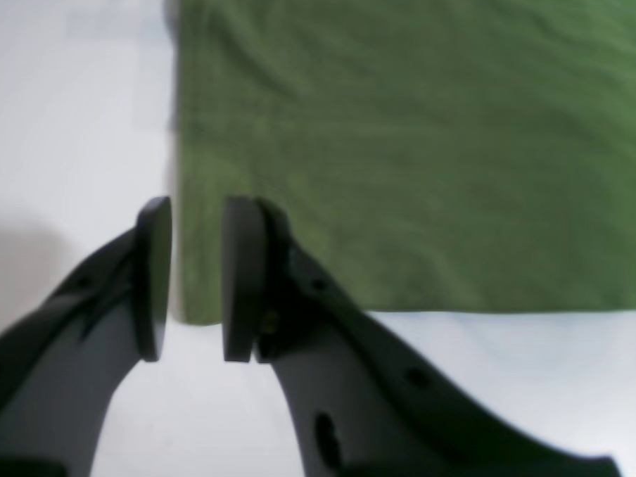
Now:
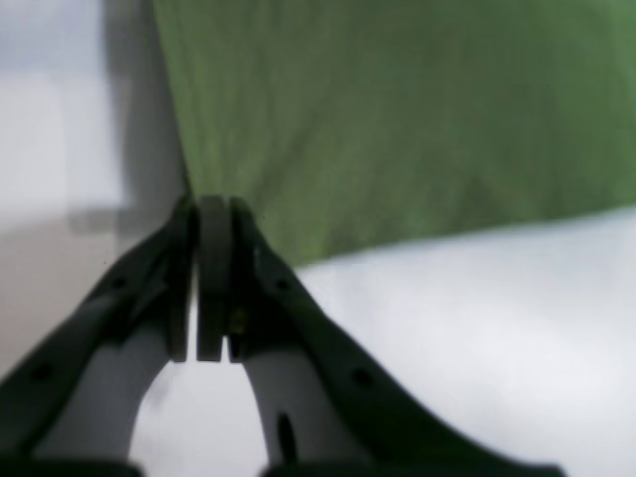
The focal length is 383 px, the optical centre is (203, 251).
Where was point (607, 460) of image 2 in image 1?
out of view
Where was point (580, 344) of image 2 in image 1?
out of view
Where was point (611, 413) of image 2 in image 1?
out of view
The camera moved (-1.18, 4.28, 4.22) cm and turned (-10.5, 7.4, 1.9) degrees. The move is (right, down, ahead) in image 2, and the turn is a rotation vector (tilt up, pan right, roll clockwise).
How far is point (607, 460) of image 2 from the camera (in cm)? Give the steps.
Same point in image 1: out of view, so can't triangulate
Depth ~ 12.4 cm
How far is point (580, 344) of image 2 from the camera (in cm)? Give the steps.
Same point in image 1: out of view, so can't triangulate
Depth ~ 13.0 cm
